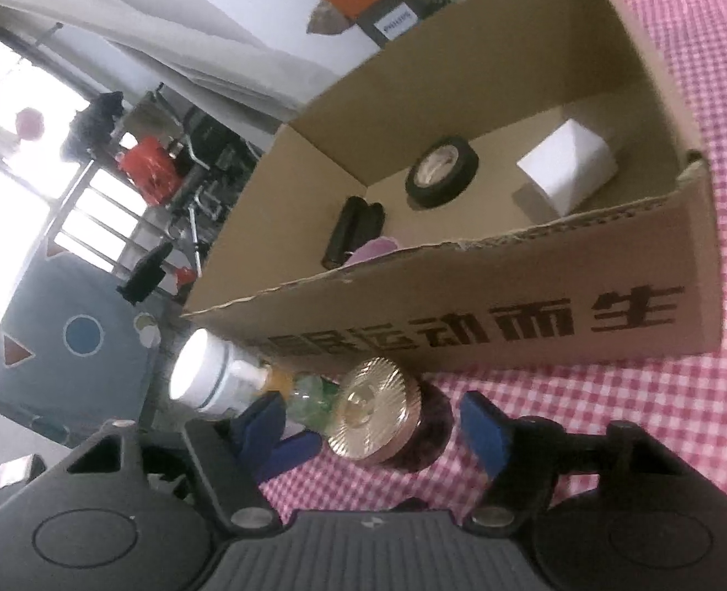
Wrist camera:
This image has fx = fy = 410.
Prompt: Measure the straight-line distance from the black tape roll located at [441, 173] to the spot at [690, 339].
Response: Approximately 0.232 metres.

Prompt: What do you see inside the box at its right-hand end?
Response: It is a white cube-shaped block.

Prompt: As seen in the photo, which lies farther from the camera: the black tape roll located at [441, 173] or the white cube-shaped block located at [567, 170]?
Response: The black tape roll.

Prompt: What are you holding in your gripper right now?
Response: Nothing, as far as I can see.

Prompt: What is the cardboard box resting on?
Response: The cardboard box is resting on a pink and white checkered cloth.

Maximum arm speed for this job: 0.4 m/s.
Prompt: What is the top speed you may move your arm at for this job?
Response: 0.4 m/s

